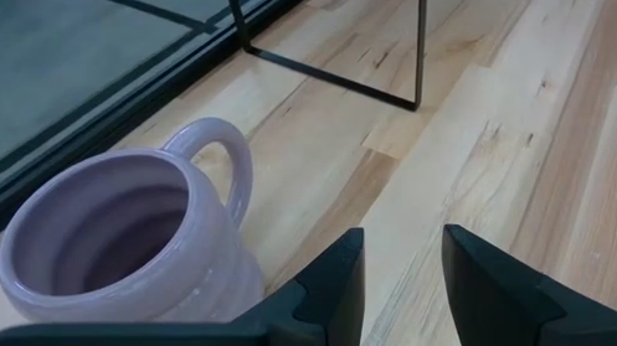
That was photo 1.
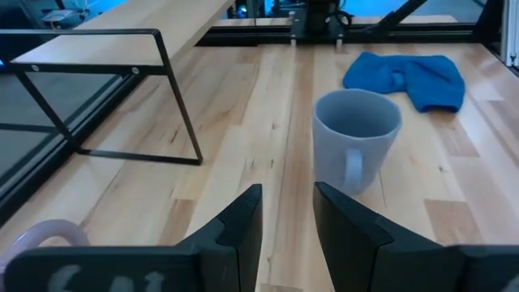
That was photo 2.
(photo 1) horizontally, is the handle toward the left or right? left
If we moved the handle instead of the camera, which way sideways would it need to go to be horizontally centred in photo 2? left
